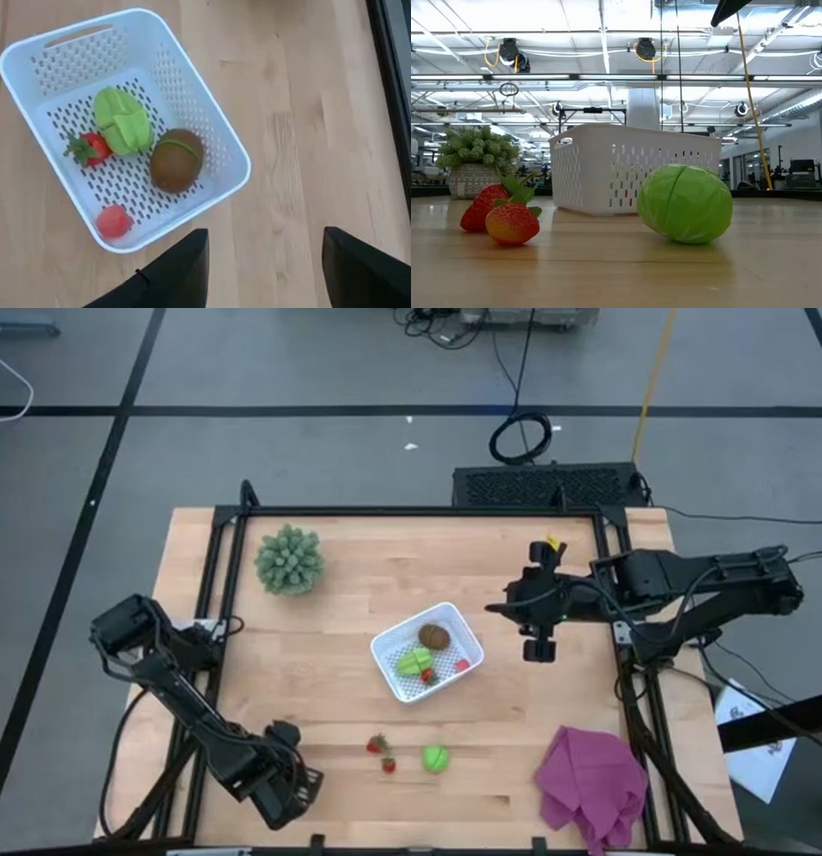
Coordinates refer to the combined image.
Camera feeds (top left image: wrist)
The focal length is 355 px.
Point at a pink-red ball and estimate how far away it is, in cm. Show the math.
Position in the image: (114, 220)
Endpoints: (103, 209), (123, 235)
Size in pixels = √((123 - 103)² + (235 - 209)²) = 33 px
True size ≈ 3.1 cm
Distance = focal length · true size / size in pixels = 355 · 3.1 / 33 = 33.3 cm
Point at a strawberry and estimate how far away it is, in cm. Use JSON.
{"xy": [89, 147], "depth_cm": 33.2}
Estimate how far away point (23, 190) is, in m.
0.331
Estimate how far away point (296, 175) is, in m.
0.431
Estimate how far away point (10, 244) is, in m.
0.315
